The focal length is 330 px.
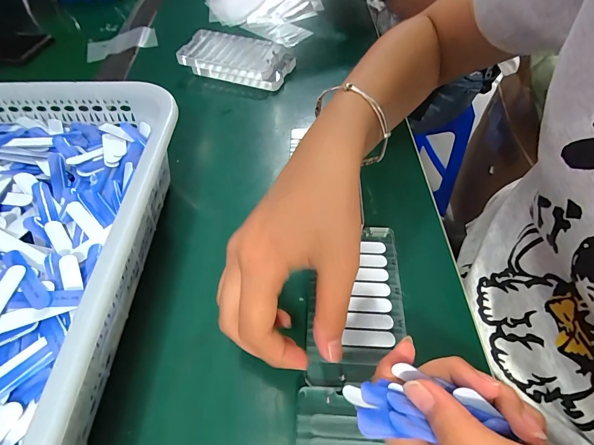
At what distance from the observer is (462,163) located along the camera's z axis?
3.122 ft

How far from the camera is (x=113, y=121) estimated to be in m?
0.296

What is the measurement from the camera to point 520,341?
0.785 feet

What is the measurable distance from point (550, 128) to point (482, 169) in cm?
77.9

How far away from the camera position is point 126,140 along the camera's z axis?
0.913 ft

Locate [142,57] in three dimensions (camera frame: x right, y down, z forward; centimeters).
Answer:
(-20.9, -22.3, 44.2)

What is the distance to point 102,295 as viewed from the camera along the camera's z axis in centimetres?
17.0

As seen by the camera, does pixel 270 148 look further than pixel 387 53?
Yes

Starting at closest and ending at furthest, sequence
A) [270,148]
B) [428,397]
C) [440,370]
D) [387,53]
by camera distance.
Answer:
[428,397], [440,370], [387,53], [270,148]

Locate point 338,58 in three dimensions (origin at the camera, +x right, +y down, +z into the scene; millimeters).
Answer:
(63, -248, 496)

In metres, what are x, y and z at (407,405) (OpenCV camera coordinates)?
(0.051, 0.084, 0.150)

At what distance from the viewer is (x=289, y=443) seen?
0.201 metres

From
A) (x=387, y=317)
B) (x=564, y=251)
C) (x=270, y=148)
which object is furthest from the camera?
(x=270, y=148)

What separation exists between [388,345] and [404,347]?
57 mm

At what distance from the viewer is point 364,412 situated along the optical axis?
0.142 m

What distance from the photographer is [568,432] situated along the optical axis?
0.677 ft

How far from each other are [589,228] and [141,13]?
69.9 cm

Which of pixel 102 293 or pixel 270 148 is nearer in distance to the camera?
pixel 102 293

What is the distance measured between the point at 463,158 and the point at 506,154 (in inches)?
5.22

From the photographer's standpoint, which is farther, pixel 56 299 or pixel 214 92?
pixel 214 92

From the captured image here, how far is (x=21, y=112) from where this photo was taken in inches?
11.49

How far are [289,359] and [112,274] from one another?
10.6cm

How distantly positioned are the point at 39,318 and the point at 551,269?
32.6cm
